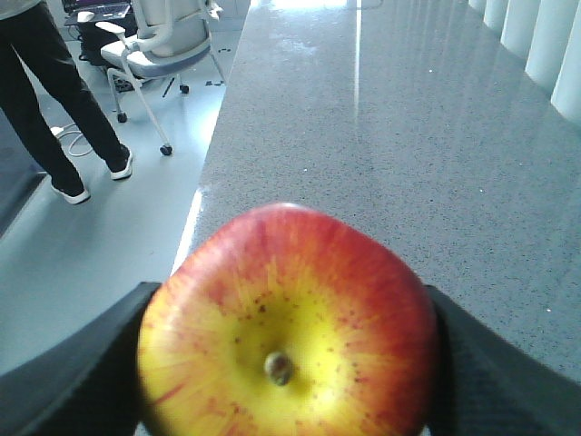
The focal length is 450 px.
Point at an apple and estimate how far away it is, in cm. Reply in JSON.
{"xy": [286, 328], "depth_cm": 9.3}
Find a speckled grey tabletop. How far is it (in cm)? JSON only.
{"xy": [408, 136], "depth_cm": 82.7}
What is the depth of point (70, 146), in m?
2.57
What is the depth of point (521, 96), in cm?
90.4
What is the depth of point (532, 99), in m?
0.89
